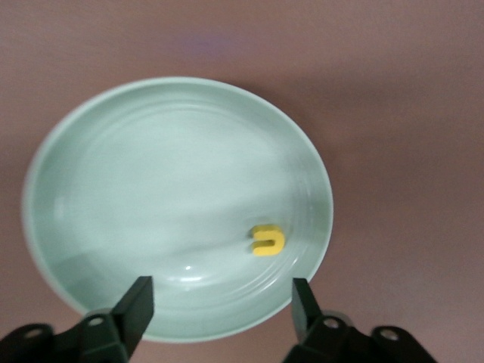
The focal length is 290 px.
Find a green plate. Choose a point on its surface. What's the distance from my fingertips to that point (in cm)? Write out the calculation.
Where the fingertips would meet: at (224, 289), depth ≈ 16.4 cm
Green plate: at (152, 152), depth ≈ 19.4 cm
Ahead = object depth - fingertip depth = 19.4 - 16.4 = 3.0 cm
Right of the fingertips ≈ -5.0 cm
Down from the fingertips ≈ -8.0 cm
Total distance = sqrt(ahead^2 + right^2 + down^2) = sqrt(3.0^2 + (-5.0)^2 + (-8.0)^2) = 9.9 cm
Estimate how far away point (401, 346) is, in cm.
9.5
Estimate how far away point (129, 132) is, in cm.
18.6
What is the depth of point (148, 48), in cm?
17.4
